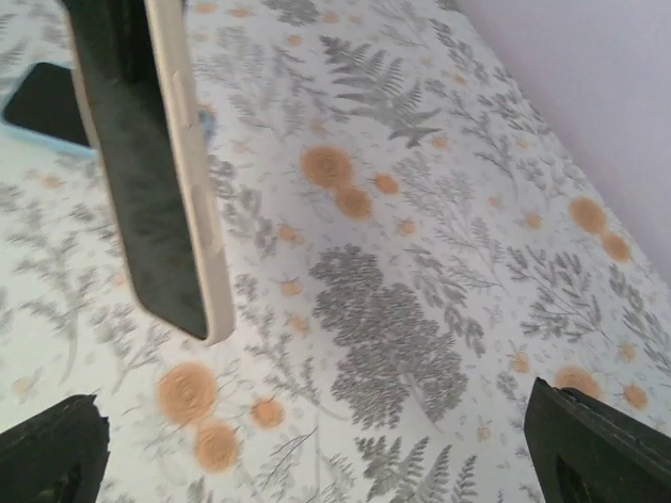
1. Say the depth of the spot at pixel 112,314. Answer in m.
about 0.311 metres
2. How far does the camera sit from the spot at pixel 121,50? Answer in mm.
about 149 millimetres
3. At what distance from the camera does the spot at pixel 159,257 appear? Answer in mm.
about 177 millimetres
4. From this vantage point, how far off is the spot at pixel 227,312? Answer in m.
about 0.174 metres
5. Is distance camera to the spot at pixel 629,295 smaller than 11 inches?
no
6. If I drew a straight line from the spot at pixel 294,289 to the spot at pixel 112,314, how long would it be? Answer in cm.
about 13.2 centimetres
